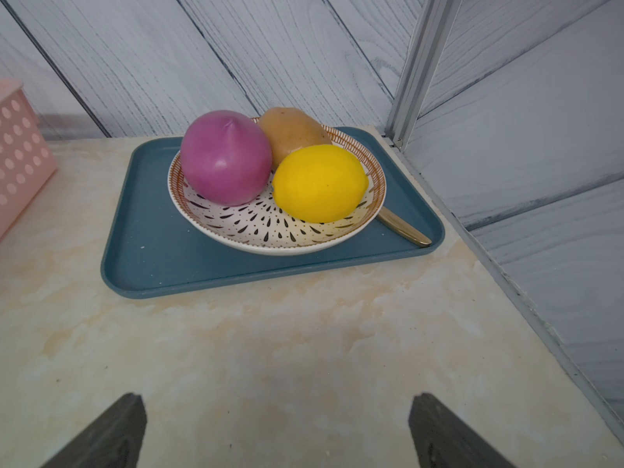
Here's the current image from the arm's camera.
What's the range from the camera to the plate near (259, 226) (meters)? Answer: around 0.224 m
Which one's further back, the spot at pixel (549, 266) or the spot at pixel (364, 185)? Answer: the spot at pixel (549, 266)
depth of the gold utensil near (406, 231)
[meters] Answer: around 0.256 m
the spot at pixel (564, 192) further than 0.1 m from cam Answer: yes
